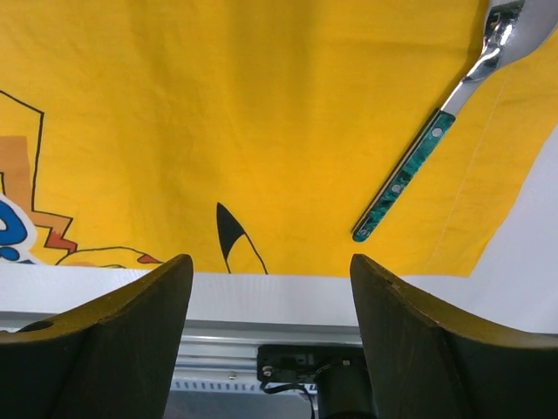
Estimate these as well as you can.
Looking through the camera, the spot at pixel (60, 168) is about 24 centimetres away.
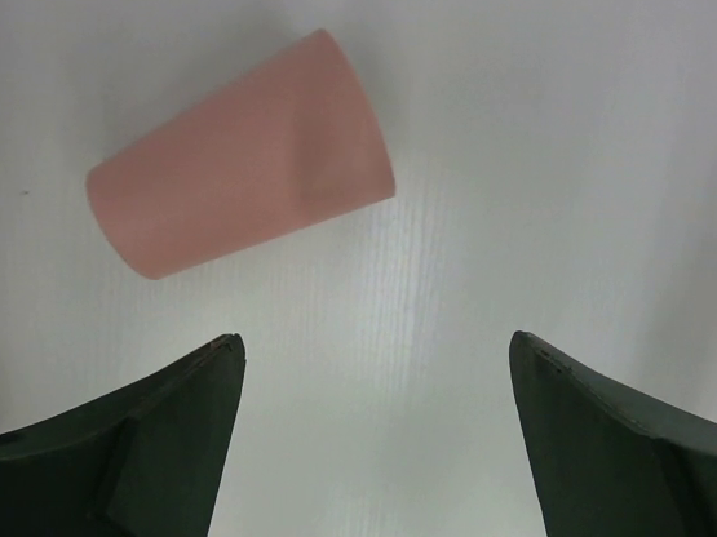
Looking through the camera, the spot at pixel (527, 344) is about 13 centimetres away.
